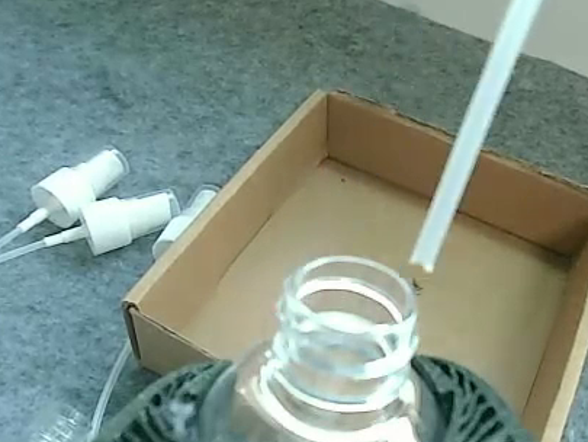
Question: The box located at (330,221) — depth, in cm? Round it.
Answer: Close to 32 cm.

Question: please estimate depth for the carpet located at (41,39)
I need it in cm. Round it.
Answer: 40 cm.

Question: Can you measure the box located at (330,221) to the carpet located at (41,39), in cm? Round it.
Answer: That's roughly 21 cm.

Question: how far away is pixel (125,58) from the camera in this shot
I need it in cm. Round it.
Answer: Maybe 40 cm.

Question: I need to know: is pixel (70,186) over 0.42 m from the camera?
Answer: no

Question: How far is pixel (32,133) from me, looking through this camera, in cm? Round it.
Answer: Pixel (32,133) sits about 35 cm away.

